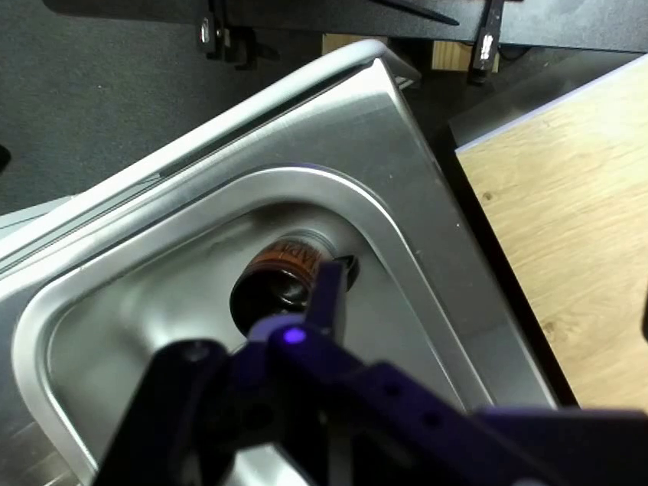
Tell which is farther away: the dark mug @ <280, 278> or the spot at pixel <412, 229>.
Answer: the dark mug @ <280, 278>
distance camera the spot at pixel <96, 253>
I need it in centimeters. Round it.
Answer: roughly 54 cm
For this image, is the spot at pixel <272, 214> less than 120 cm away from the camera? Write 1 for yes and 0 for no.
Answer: 1
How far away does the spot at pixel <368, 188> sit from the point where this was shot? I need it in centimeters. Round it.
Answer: roughly 46 cm
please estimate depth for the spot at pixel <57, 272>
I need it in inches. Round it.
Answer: roughly 22 in
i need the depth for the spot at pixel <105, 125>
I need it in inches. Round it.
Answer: roughly 58 in
